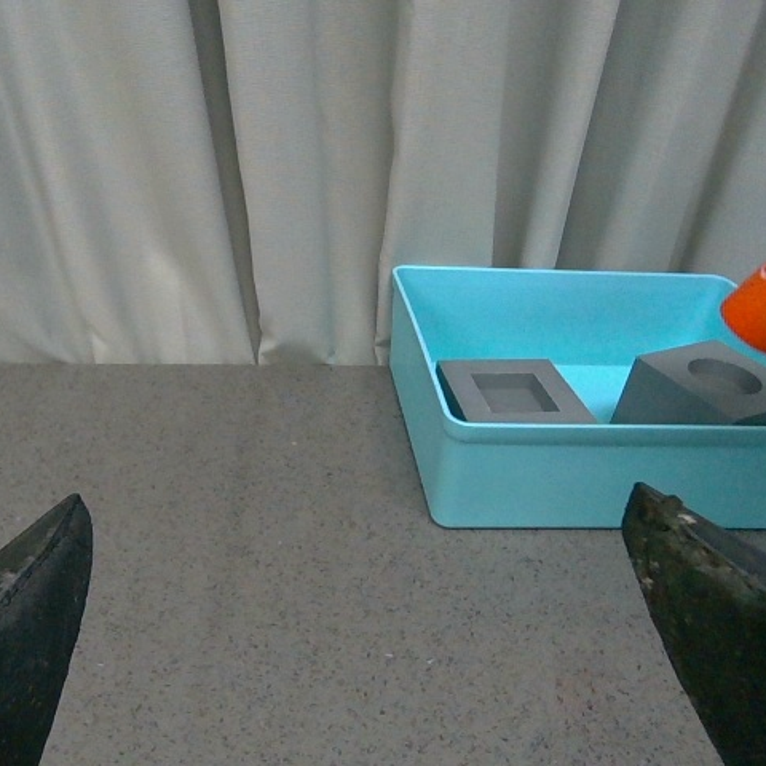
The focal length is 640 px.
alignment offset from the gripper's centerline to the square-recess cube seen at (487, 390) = Right by 0.139 m and down by 0.171 m.
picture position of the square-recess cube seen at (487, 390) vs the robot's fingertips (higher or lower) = Higher.
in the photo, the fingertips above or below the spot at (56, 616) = Above.
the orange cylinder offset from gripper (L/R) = Right by 0.258 m.
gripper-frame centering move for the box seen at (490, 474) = Right by 0.123 m and down by 0.190 m.
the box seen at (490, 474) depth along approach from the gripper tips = 0.258 m.
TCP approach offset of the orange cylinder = 0.255 m.
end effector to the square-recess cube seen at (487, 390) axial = 0.337 m.
